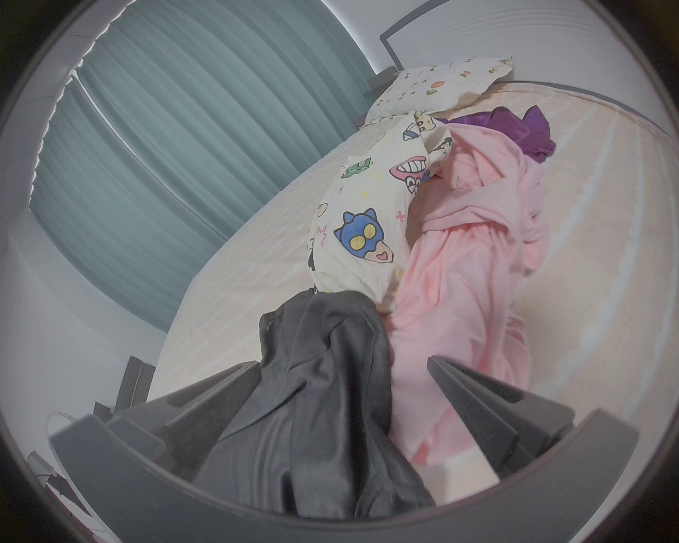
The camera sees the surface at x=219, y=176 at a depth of 107.9 centimeters.
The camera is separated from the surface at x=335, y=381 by 14.7 centimeters.
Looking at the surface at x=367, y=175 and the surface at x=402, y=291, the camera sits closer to the surface at x=402, y=291.
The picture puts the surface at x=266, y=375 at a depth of 20.3 centimeters.
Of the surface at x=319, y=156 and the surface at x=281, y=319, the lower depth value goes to the surface at x=281, y=319.
